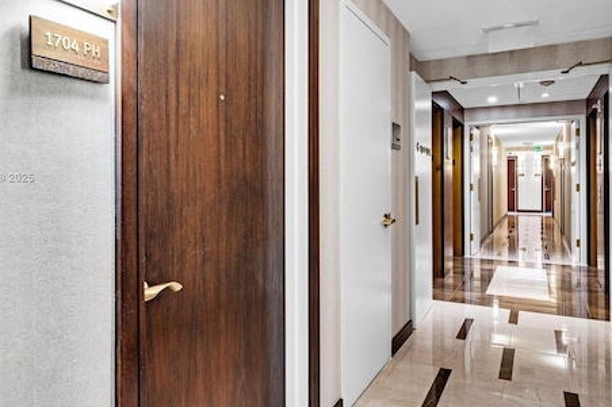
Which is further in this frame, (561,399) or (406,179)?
(406,179)

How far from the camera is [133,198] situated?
1183mm

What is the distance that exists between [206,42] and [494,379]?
2.64 meters

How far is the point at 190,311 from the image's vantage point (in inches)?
60.3

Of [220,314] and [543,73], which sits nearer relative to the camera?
[220,314]

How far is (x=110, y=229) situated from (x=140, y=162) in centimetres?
20

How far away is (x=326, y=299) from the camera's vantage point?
2274 millimetres

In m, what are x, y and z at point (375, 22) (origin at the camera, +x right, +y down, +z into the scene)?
(0.46, -1.20, 2.96)

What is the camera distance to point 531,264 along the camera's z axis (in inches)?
262

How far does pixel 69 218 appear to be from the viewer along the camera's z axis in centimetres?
101

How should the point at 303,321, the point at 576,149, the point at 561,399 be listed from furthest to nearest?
the point at 576,149
the point at 561,399
the point at 303,321

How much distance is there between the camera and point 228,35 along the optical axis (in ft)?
5.48

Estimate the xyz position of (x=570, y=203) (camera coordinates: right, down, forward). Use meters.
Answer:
(4.51, -0.01, 7.91)

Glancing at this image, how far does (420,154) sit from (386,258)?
54.2 inches

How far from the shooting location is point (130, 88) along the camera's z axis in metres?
1.16

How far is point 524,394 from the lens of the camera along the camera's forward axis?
275cm

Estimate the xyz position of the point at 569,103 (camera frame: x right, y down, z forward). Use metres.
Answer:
(3.92, -1.50, 6.83)

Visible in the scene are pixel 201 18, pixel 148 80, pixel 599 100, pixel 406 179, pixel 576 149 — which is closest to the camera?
pixel 148 80

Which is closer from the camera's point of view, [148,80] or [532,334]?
[148,80]

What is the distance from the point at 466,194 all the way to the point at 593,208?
5.46ft

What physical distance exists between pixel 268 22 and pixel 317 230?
955mm

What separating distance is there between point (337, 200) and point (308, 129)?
0.49 m

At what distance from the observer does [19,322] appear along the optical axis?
928mm
